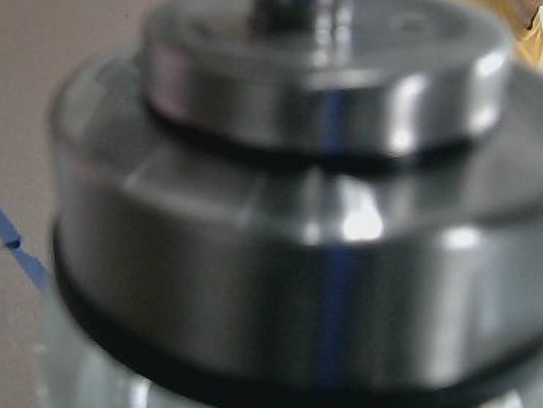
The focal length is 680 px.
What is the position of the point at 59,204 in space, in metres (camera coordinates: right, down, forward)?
(-0.096, 0.000, 0.300)

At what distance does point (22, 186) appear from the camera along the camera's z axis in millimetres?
305

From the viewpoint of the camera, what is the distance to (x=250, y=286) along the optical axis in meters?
0.247

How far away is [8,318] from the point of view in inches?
10.84

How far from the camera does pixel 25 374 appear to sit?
27.4 cm

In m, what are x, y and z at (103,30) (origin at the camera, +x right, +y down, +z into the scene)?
(-0.101, -0.105, 0.399)

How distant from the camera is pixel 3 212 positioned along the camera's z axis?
291mm

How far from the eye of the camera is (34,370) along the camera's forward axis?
0.913ft

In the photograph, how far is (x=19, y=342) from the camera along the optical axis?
277mm

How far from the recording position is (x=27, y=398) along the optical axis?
10.66 inches

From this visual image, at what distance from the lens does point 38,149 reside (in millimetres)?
322

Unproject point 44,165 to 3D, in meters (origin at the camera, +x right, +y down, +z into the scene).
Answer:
(-0.110, -0.019, 0.322)
